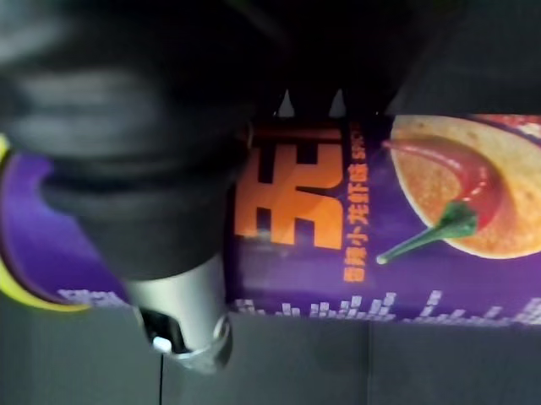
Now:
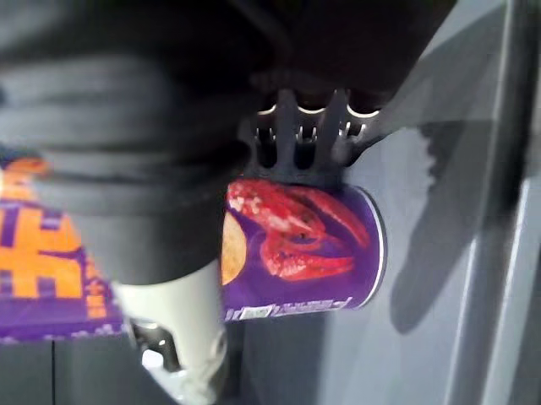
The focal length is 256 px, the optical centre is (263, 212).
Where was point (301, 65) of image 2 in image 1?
on the gripper
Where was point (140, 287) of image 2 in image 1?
moved
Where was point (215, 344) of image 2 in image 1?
on the gripper
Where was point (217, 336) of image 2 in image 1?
on the gripper
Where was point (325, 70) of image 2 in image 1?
on the gripper
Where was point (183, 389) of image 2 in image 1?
on the gripper
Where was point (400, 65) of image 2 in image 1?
on the gripper
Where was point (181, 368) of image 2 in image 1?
on the gripper
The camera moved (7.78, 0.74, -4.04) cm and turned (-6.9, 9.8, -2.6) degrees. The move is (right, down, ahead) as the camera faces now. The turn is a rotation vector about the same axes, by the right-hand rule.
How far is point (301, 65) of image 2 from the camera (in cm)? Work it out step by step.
Same point in image 1: it moves with the camera, so can't triangulate
Depth: about 6.1 cm
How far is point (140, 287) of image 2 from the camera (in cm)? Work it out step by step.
Same point in image 1: it moved, so can't triangulate
Depth: about 6.5 cm
